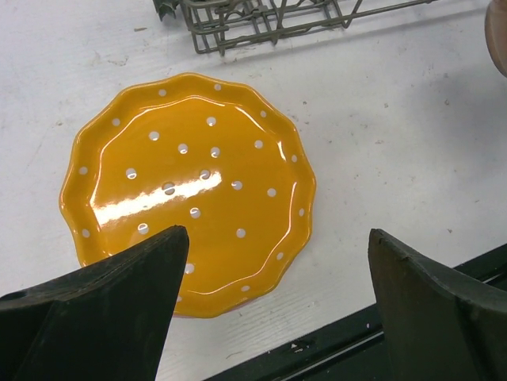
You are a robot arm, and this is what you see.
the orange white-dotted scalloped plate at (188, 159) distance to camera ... 287 mm.
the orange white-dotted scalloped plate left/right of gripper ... Left.
